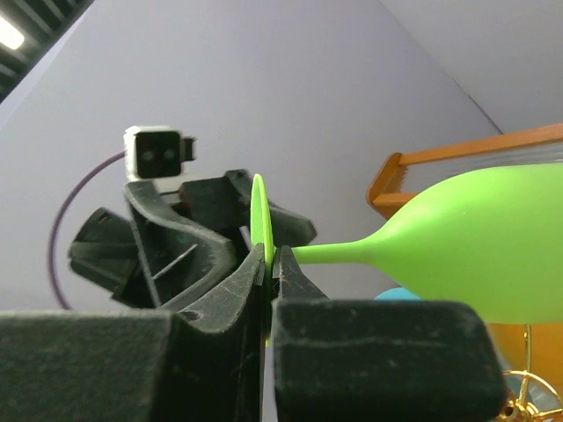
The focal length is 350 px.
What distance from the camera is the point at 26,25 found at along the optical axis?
2484 mm

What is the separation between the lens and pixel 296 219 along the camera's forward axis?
23.9 cm

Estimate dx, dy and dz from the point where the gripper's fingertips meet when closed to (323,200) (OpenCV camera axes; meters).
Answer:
(0.082, -0.036, 0.625)

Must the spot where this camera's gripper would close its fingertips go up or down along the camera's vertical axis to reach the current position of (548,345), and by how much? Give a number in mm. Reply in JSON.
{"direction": "down", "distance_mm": 96}

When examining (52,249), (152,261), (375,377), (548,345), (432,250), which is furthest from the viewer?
(52,249)

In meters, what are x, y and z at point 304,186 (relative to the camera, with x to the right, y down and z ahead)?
(0.036, -0.048, 0.760)

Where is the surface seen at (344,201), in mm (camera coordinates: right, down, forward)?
(128, -15, 786)

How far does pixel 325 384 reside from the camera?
3.0 centimetres

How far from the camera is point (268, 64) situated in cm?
69.8

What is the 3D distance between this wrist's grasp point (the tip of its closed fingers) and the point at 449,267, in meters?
0.073

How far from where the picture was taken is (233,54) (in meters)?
0.680

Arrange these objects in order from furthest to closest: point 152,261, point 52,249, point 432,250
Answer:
point 52,249, point 152,261, point 432,250

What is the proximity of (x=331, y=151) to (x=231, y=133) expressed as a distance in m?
0.218

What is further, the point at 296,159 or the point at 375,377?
the point at 296,159

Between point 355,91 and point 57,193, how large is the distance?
2.095ft

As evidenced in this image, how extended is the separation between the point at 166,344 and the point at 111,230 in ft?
1.063

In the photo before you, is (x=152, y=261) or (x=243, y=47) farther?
(x=243, y=47)

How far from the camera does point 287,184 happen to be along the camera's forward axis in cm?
75.1

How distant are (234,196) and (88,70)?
0.527m

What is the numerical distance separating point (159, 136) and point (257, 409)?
10.02 inches

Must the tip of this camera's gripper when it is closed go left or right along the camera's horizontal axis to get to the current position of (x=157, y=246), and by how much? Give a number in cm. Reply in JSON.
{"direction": "left", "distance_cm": 8.4}

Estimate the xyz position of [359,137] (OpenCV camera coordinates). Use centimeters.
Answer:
(15.8, -15.7, 76.6)

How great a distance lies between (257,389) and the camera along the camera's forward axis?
0.078 meters

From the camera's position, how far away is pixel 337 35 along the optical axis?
71.6cm

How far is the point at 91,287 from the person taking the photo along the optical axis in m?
0.713

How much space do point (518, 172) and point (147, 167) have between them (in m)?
0.261

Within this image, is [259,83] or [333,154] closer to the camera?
[259,83]
